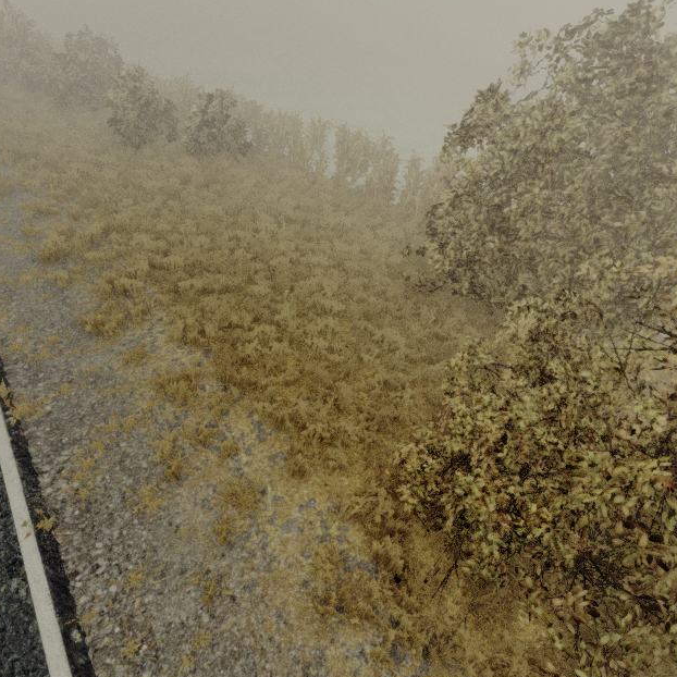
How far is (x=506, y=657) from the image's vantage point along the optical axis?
169 inches

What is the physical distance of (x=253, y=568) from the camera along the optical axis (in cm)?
496

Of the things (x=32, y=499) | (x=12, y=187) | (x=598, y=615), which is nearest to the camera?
(x=598, y=615)

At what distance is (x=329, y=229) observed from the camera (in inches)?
493

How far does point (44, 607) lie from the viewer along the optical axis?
4.29 metres

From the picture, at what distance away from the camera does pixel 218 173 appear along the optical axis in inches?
590

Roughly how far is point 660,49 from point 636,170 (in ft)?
7.07

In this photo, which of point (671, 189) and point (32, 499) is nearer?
point (32, 499)

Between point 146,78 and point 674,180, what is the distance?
19105 mm

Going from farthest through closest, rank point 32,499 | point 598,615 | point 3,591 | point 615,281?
point 615,281 > point 32,499 > point 3,591 > point 598,615

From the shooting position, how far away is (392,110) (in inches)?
1255

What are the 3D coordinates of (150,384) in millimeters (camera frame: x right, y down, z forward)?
(-3763, 929, 6986)

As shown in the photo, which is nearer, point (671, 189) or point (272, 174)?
point (671, 189)

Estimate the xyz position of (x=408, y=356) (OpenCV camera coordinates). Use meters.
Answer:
(1.69, 0.43, 8.37)

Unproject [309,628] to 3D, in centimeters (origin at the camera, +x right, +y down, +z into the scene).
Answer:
(-38, 378, 456)

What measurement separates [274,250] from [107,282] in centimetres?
463

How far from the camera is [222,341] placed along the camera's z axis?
826 cm

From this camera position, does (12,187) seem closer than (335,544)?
No

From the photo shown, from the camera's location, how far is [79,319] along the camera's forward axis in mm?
7646

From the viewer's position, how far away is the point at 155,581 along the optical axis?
4684 millimetres

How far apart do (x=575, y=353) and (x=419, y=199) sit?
9.96 metres
